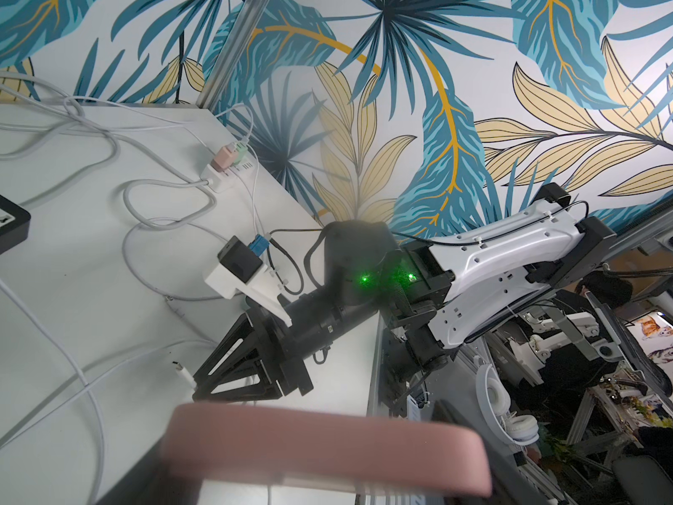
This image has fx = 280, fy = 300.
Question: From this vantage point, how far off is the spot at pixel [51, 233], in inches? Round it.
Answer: Looks like 12 in.

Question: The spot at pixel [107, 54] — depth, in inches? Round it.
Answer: The spot at pixel [107, 54] sits about 19 in away.

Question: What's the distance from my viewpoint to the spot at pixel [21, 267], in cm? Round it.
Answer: Its depth is about 28 cm.

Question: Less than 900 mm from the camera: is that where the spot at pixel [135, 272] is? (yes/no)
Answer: yes

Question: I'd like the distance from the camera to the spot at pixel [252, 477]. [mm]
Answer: 55 mm, roughly.

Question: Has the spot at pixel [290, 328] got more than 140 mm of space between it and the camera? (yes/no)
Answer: yes

